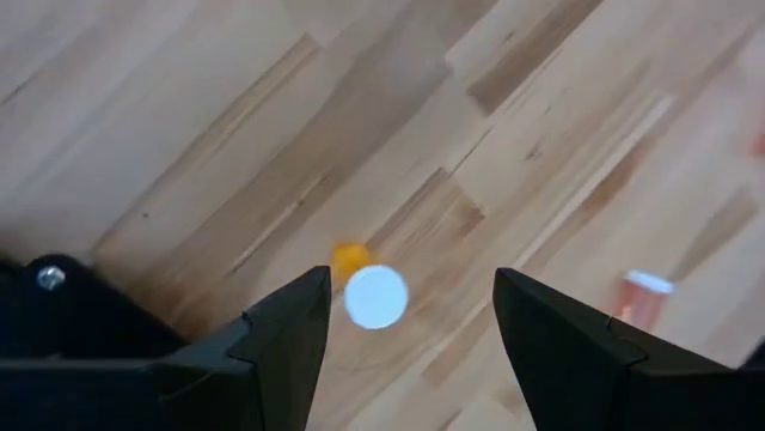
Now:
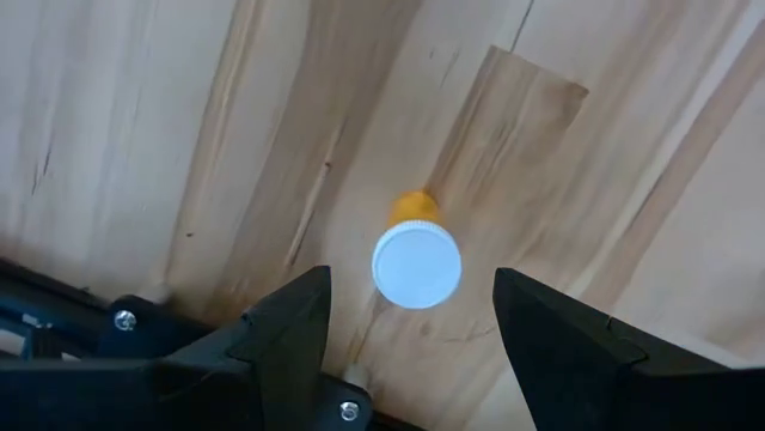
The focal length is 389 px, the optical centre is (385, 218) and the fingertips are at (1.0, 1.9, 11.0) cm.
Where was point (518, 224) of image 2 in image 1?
[418, 289]
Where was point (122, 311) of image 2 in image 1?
[49, 269]
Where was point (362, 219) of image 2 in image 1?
[309, 254]
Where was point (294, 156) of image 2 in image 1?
[275, 186]
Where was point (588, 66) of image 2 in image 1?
[489, 202]
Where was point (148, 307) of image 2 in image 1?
[78, 269]
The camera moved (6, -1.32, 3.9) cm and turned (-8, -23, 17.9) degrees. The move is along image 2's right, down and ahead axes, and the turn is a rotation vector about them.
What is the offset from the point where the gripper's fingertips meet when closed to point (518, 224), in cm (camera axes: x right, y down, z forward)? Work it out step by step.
Match in image 1: (418, 289)
Lens distortion: small
With the camera's turn undone = (418, 289) rotated by (8, 23, -17.9) degrees = (601, 198)
Parallax in x = 601 - 518 = 83 px
Pixels from centre = 601 - 385 = 216 px
Depth = (focal length · move right - pixels from centre · move ahead) / parallax = (389 · 6 - 216 · 3.9) / 83 = (2334 - 842.4) / 83 = 1491.6 / 83 = 18.0 cm
Right of the camera = (x - centre x) · depth / focal length = (518 - 385) · 18.0 / 389 = 6.2 cm
Down from the camera = (y - centre y) · depth / focal length = (224 - 218) · 18.0 / 389 = 0.3 cm
Offset = (right, down, depth) - fingertips = (6.2, 0.3, 18.0) - (1.0, 1.9, 11.0) = (5.2, -1.6, 7.0) cm
Between the fingers? no
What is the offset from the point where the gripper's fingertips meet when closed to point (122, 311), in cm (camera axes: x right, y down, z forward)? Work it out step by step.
Match in image 1: (49, 269)
Lens distortion: small
With the camera's turn undone = (49, 269) rotated by (8, 23, -17.9) degrees = (278, 268)
Parallax in x = 278 - 122 = 156 px
Pixels from centre = 278 - 385 = -107 px
Depth = (focal length · move right - pixels from centre · move ahead) / parallax = (389 · 6 - (-107) · 3.9) / 156 = (2334 - (-417.3)) / 156 = 2751.3 / 156 = 17.6 cm
Right of the camera ≈ -12.1 cm
Down from the camera ≈ 4.3 cm
Offset = (right, down, depth) - fingertips = (-12.1, 4.3, 17.6) - (1.0, 1.9, 11.0) = (-13.1, 2.4, 6.6) cm
Between the fingers? no
